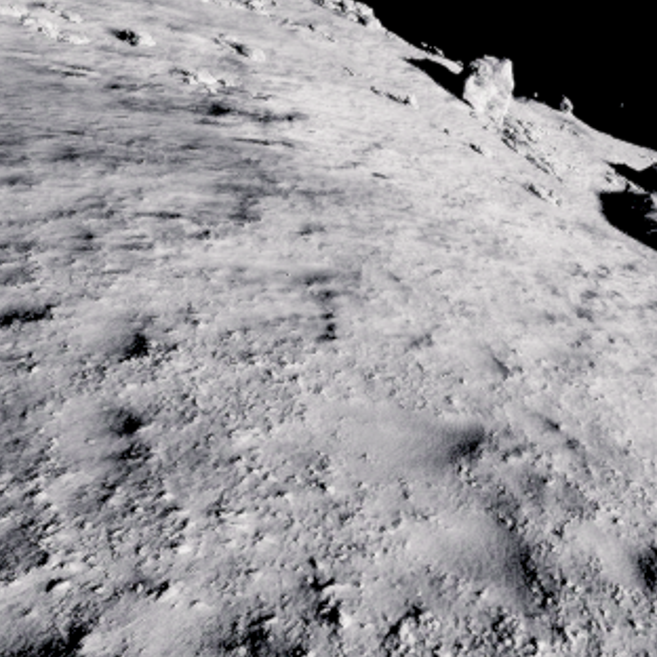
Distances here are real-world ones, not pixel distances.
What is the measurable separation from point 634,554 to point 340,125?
75.7 ft

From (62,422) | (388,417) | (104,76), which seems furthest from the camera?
(104,76)

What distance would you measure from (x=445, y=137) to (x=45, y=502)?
3016cm

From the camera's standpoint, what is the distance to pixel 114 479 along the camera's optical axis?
4.60 metres

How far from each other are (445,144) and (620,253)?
968 centimetres

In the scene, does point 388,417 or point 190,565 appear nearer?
point 190,565

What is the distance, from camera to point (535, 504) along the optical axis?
5.20m

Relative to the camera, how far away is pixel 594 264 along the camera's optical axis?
1974 centimetres

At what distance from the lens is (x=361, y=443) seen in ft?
18.5

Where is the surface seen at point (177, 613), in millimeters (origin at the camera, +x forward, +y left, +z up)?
(3539, 774, -1512)

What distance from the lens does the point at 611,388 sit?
855 cm

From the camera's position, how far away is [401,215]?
15199 mm

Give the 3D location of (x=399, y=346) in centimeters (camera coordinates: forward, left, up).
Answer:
(789, -86, -24)

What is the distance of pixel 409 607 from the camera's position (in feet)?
12.5

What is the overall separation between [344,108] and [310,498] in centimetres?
2577

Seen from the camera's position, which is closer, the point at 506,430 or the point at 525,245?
the point at 506,430

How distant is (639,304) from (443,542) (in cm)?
1323

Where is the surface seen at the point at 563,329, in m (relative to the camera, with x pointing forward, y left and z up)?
(10.69, -3.88, -0.03)

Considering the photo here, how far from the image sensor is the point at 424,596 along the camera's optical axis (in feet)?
12.9

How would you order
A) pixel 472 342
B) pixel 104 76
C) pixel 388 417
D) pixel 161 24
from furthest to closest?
pixel 161 24 → pixel 104 76 → pixel 472 342 → pixel 388 417

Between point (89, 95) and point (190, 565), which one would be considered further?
point (89, 95)

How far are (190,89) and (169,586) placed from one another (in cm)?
2109

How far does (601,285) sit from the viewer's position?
1615cm
